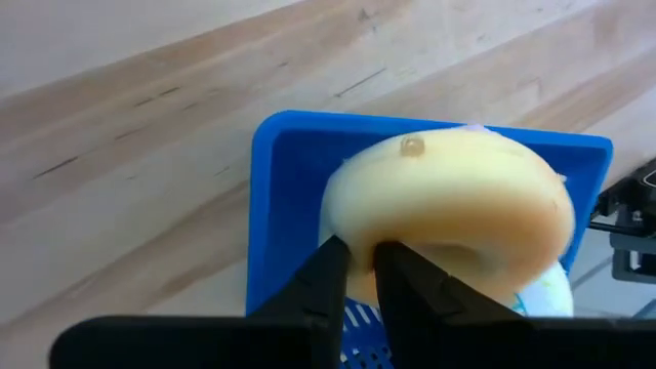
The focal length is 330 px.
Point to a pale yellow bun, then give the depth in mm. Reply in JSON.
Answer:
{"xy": [457, 214], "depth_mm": 90}

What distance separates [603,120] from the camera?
0.735 feet

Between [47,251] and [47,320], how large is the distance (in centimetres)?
2.9

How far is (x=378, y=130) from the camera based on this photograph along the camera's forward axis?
0.108 meters

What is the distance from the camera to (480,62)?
165 mm

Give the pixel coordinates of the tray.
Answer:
[287, 195]

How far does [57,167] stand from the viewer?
0.109m

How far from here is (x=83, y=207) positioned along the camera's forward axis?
11.6 cm

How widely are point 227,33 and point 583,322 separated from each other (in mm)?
124

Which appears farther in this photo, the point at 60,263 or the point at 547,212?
the point at 60,263

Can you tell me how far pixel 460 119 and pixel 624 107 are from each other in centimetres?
15.0

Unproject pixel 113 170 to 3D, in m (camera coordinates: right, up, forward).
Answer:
(-0.077, 0.006, 0.116)

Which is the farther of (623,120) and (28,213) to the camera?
(623,120)

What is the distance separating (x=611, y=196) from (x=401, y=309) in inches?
10.64

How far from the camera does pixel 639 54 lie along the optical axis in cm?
21.6

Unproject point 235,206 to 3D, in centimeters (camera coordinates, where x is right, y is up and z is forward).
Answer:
(-4.0, -0.8, 13.9)

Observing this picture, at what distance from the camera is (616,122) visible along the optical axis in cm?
23.1

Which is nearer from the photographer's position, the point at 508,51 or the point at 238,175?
the point at 238,175

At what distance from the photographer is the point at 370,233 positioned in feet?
0.313
